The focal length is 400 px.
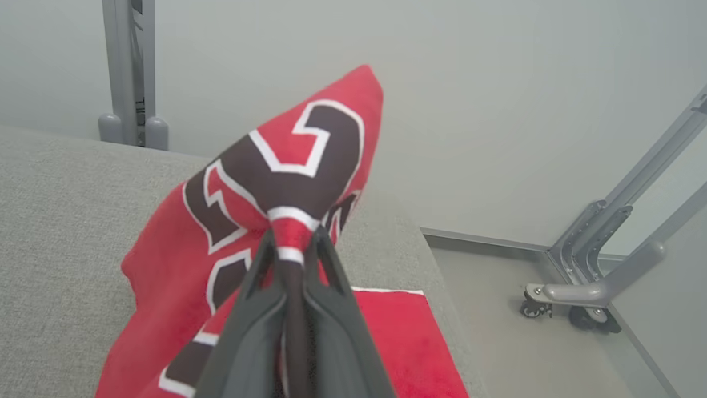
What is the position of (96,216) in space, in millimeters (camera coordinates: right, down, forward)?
(-215, 14, 301)

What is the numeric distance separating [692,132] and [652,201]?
168mm

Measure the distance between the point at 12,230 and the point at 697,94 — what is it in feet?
3.577

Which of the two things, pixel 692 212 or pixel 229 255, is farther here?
pixel 692 212

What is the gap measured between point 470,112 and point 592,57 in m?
0.218

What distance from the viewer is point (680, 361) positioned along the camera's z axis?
75.6 cm

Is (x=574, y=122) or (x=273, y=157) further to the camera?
(x=574, y=122)

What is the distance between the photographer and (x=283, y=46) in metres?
0.638

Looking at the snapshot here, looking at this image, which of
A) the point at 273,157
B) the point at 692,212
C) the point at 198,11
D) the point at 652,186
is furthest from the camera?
the point at 652,186

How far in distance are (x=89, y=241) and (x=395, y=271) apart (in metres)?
0.257

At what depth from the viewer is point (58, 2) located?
1.715ft

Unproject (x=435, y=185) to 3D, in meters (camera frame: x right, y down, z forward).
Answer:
(0.171, -0.030, 0.877)

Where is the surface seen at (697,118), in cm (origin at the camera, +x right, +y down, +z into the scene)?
(65.5, -15.5, 83.9)

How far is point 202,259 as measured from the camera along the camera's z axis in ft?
0.428

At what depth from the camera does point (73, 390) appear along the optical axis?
0.667 feet

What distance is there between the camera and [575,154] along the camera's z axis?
34.68 inches

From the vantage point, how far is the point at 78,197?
310 millimetres

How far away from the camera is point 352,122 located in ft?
0.362

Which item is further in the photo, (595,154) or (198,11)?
(595,154)

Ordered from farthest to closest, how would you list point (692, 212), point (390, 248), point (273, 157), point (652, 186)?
point (652, 186)
point (692, 212)
point (390, 248)
point (273, 157)

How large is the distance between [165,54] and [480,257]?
83.2 cm

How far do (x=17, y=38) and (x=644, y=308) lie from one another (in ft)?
3.980

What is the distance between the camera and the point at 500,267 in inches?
39.98
